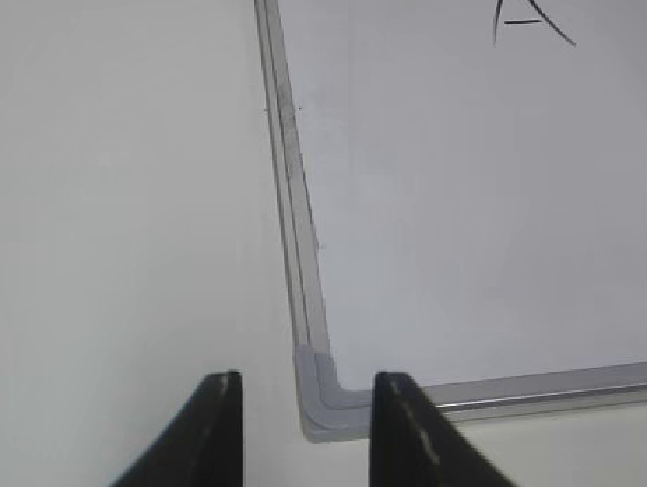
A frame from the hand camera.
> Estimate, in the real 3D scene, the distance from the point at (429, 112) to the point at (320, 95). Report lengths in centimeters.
7.7
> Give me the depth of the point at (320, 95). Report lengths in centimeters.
48.7
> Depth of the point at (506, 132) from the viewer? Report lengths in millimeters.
460
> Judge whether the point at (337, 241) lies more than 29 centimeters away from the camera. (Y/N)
Y
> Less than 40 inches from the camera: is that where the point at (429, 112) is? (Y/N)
Y
